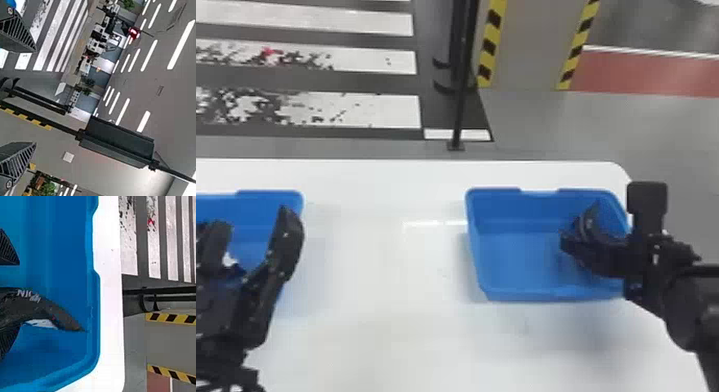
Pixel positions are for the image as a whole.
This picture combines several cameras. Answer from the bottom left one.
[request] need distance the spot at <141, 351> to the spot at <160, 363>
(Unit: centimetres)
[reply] 25.9 cm
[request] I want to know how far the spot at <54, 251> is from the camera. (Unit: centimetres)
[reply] 24.0 cm
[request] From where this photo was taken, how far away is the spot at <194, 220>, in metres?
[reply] 4.399 m
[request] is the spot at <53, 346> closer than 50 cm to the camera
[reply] Yep
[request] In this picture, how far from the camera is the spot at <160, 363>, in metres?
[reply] 2.138 m
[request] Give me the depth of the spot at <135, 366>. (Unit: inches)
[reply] 80.7 in
